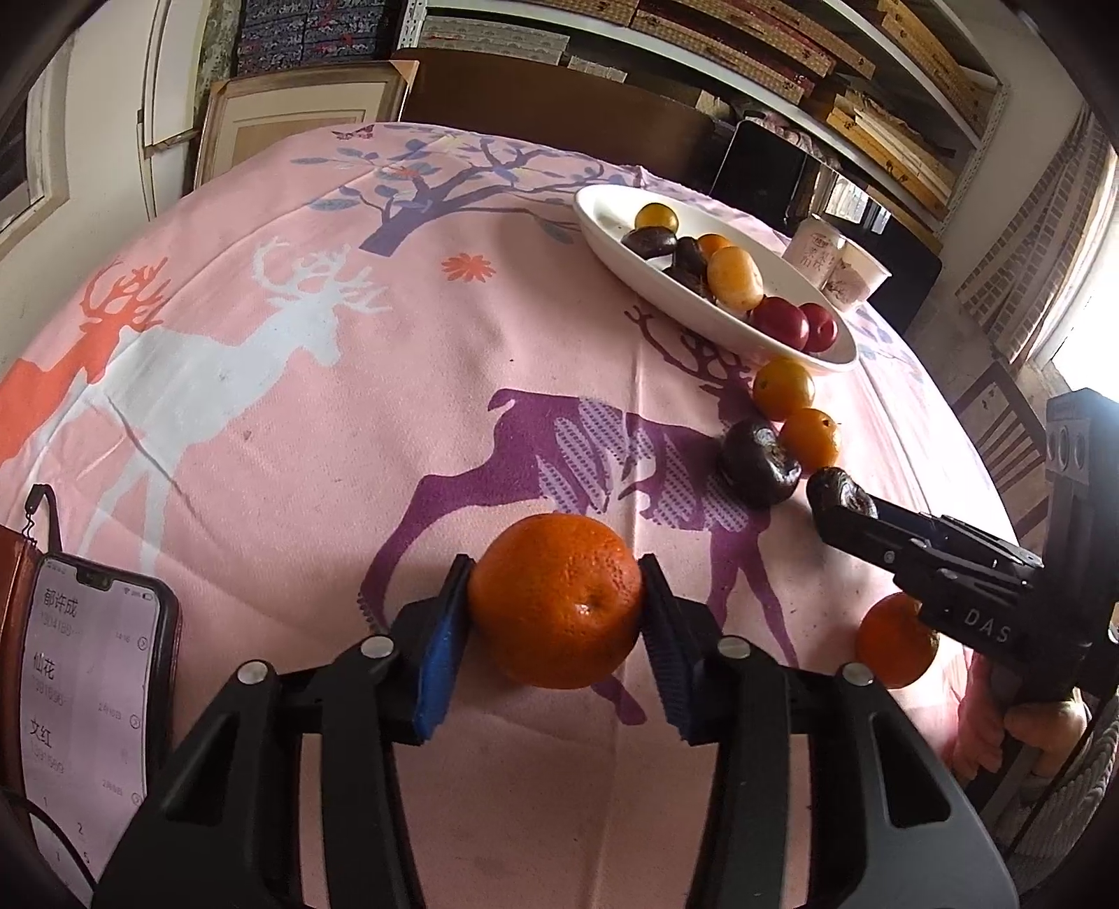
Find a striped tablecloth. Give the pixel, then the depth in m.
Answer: Striped tablecloth not found.
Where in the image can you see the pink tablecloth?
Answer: x=280, y=434
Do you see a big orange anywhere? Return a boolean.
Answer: True
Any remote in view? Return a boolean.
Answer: False
